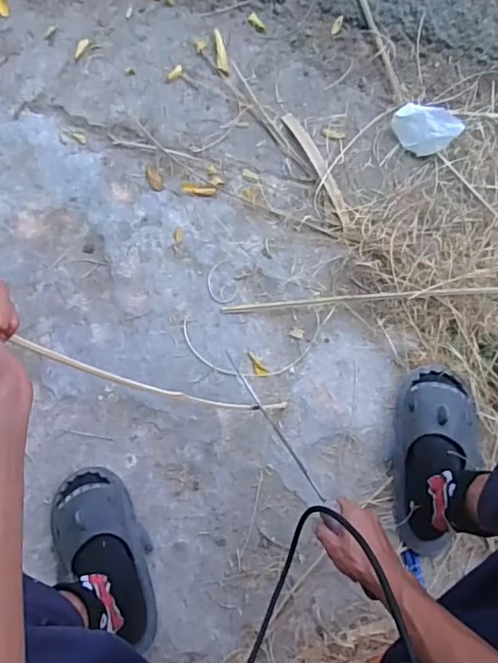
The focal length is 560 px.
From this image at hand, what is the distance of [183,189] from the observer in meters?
1.13

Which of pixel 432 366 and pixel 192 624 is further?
pixel 432 366

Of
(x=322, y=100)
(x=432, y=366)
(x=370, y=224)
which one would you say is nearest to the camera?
(x=432, y=366)

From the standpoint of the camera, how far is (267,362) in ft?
3.23

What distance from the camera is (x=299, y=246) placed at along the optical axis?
3.492 ft

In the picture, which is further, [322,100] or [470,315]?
[322,100]

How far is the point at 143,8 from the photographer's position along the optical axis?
1272mm

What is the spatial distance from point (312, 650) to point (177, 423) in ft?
1.37

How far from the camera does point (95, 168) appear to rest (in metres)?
1.17

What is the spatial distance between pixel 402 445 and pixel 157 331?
0.47 m

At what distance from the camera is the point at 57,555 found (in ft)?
2.87

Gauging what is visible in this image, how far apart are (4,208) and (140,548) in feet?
2.37

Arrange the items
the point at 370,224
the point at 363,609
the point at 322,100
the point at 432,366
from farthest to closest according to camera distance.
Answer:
the point at 322,100 → the point at 370,224 → the point at 432,366 → the point at 363,609

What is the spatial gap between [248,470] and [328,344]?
0.26m

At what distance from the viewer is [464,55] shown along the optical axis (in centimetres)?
113.3

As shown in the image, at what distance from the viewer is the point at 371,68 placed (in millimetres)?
1168

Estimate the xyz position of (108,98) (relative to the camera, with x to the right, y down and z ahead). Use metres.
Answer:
(-0.293, -0.483, 1.213)

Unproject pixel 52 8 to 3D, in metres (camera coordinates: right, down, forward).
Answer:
(-0.428, -0.703, 1.286)

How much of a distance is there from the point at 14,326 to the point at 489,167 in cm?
96.9

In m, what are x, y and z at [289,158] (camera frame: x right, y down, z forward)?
(0.081, -0.339, 1.126)

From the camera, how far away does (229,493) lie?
909 mm

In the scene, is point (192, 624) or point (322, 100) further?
point (322, 100)

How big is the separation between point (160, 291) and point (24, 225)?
31.5cm
